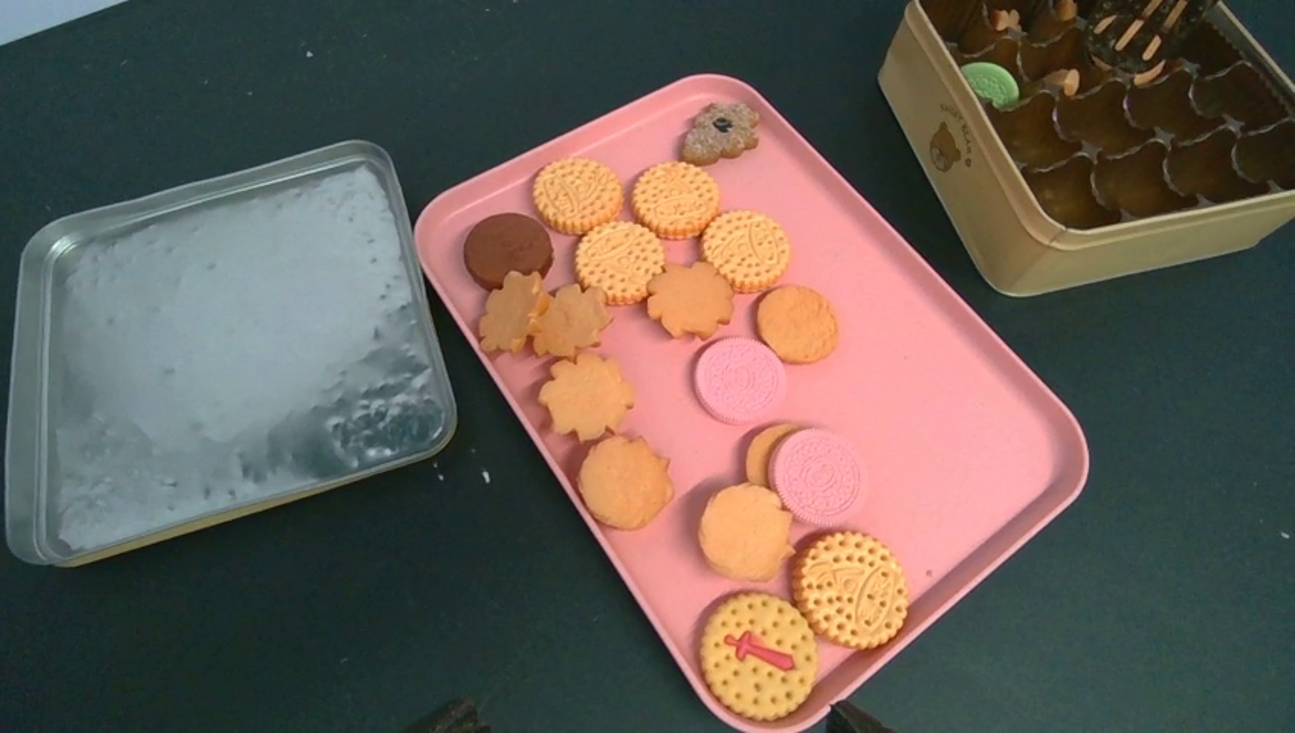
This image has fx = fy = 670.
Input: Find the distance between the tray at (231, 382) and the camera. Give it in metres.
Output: ~0.312 m
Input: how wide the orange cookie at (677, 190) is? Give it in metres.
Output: ~0.046 m
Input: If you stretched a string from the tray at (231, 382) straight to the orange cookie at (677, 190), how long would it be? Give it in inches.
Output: ~9.5 in
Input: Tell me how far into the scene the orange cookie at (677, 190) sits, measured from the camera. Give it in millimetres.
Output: ~360 mm
